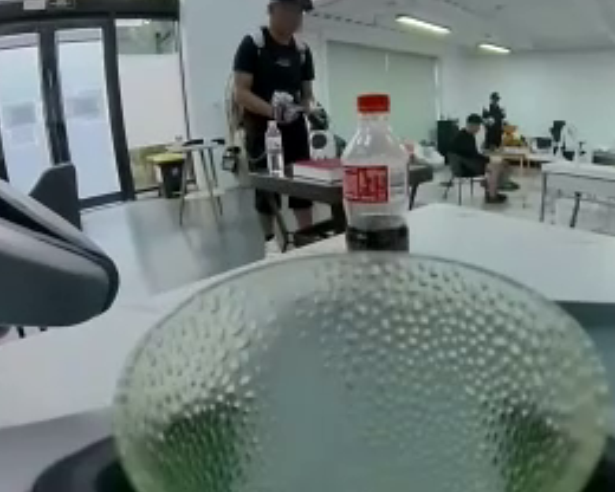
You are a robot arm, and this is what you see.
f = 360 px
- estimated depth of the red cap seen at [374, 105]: 29 centimetres
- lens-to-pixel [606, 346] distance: 18 centimetres
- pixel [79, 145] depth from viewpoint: 441 centimetres
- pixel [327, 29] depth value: 540 centimetres
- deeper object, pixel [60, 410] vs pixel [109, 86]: Pixel [109, 86]
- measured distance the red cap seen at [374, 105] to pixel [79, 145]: 532 centimetres
